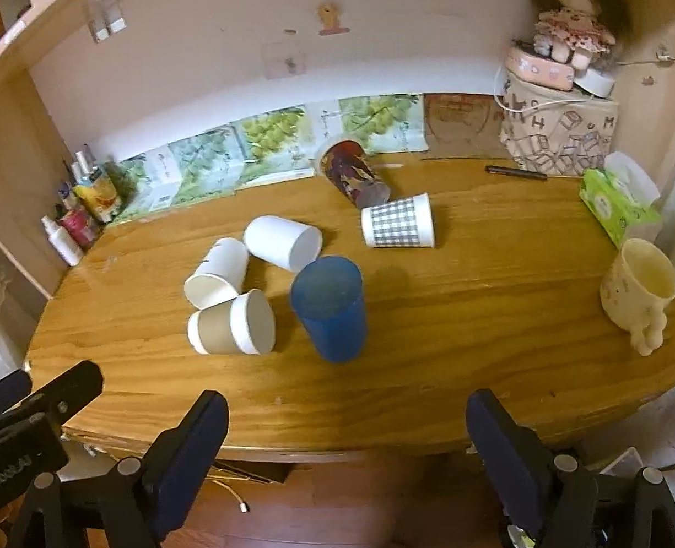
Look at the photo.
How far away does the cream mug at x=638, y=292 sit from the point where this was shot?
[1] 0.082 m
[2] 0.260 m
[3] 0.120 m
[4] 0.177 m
[2]
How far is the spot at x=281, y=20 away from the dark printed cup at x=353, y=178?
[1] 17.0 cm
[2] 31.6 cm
[2]
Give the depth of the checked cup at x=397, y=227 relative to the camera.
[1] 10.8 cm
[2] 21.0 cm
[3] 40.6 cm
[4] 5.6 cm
[3]
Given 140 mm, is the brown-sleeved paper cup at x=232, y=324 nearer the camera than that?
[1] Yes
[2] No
[2]
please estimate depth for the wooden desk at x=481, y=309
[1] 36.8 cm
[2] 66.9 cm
[1]
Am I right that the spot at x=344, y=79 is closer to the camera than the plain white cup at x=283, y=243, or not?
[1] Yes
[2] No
[2]
